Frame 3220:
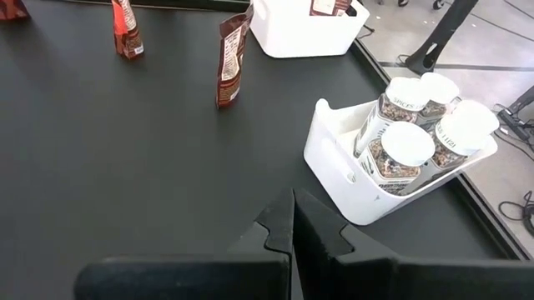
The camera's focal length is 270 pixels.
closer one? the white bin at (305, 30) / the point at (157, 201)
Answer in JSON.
{"result": "point at (157, 201)"}

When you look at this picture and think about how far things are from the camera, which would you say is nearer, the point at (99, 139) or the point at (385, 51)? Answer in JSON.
{"result": "point at (99, 139)"}

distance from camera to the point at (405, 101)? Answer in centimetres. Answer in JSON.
{"result_cm": 29.1}

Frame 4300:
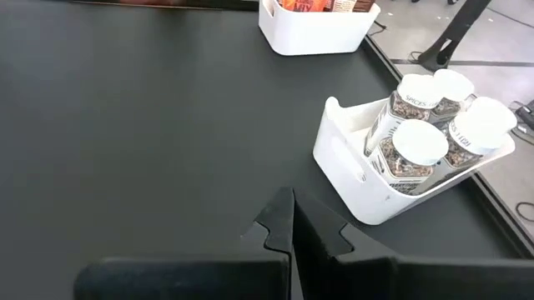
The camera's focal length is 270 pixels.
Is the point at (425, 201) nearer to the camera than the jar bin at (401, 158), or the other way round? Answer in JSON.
{"result": "jar bin at (401, 158)"}

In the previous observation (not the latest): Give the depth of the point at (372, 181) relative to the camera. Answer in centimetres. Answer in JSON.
{"result_cm": 24.8}

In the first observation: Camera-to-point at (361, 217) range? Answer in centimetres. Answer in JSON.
{"result_cm": 29.0}

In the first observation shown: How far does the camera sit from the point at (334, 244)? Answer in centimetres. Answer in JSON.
{"result_cm": 6.3}

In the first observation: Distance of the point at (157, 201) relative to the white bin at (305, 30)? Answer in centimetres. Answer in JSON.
{"result_cm": 36.0}

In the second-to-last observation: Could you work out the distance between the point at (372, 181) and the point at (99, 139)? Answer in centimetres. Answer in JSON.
{"result_cm": 30.2}

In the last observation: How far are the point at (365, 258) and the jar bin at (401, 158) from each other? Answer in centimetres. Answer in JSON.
{"result_cm": 21.5}

